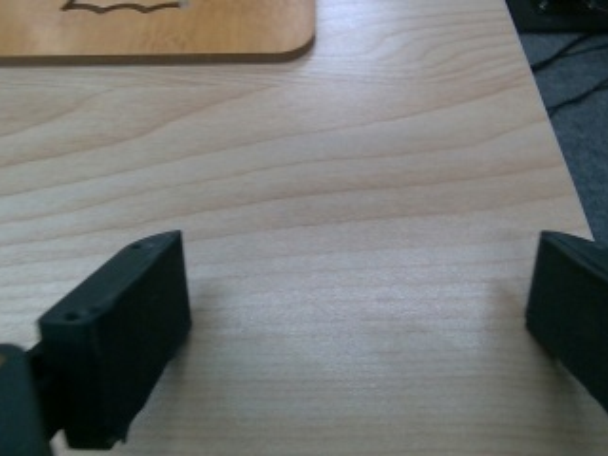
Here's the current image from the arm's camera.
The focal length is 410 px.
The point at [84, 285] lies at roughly 6.9cm from the camera.
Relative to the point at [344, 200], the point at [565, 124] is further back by 86.6cm.
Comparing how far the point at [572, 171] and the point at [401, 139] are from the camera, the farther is the point at [572, 171].
